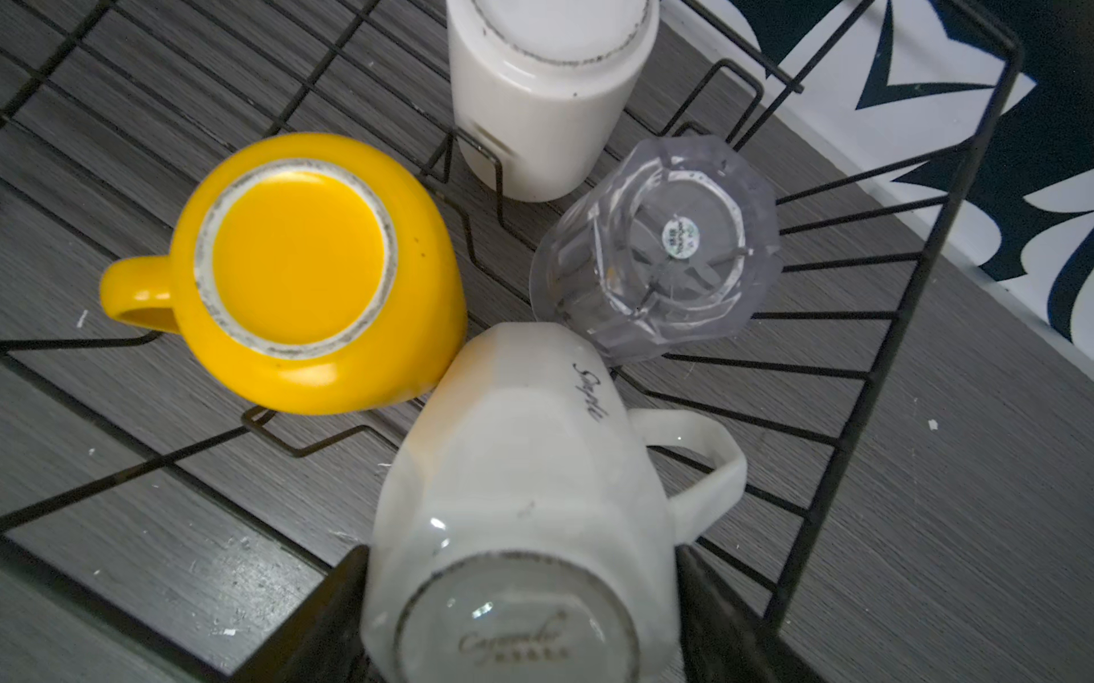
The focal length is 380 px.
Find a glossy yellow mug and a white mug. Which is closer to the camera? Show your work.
Glossy yellow mug: pixel (305, 288), depth ≈ 9.6 cm
White mug: pixel (530, 530), depth ≈ 6.5 cm
Comparison: 6.5 < 9.6
Closer: white mug
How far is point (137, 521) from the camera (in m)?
0.196
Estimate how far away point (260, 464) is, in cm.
20.6
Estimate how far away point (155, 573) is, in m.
0.195
